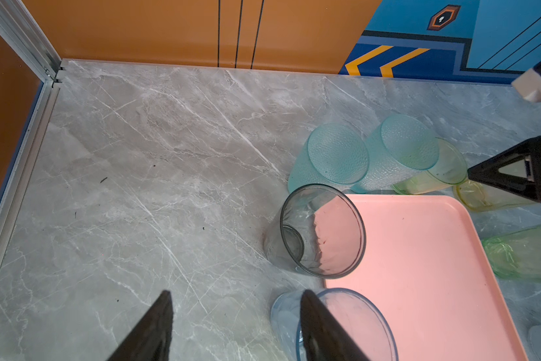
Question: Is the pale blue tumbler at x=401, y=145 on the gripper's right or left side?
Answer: right

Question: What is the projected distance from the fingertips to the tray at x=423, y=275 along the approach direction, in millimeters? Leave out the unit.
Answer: 175

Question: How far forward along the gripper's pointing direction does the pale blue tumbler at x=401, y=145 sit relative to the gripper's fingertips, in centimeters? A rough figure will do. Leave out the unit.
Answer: 21

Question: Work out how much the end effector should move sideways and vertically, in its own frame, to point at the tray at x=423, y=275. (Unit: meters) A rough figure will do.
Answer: 0.28 right; 0.19 down

